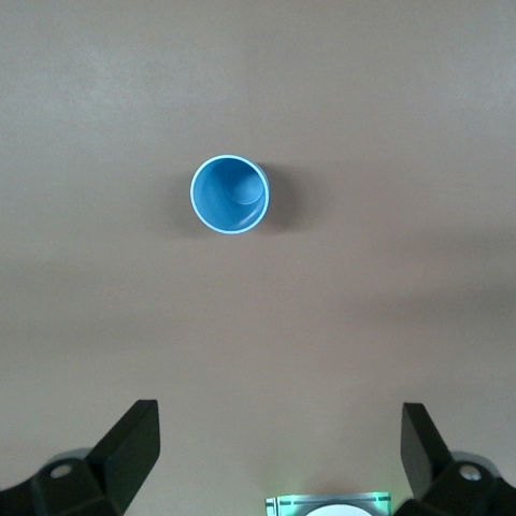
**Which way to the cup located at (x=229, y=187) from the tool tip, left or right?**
Left

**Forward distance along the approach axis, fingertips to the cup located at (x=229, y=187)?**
About 365mm

